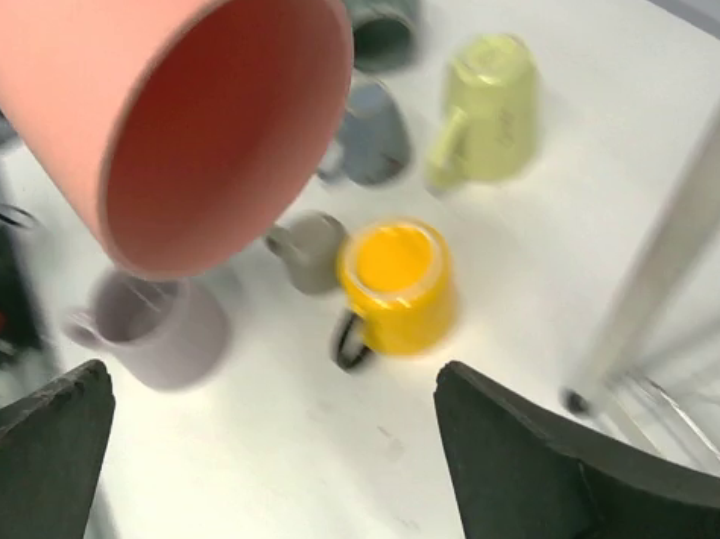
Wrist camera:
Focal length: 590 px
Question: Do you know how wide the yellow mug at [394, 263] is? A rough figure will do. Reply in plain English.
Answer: A gripper closing on the yellow mug at [394, 263] needs an opening of about 83 millimetres.

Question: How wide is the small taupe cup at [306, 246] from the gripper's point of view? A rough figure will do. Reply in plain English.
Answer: The small taupe cup at [306, 246] measures 61 millimetres across.

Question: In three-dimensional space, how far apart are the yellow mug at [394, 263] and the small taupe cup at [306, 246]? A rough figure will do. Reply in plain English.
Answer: Going straight from the yellow mug at [394, 263] to the small taupe cup at [306, 246] covers 93 millimetres.

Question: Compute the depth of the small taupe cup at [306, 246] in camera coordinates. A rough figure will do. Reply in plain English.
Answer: The z-distance from the camera to the small taupe cup at [306, 246] is 508 millimetres.

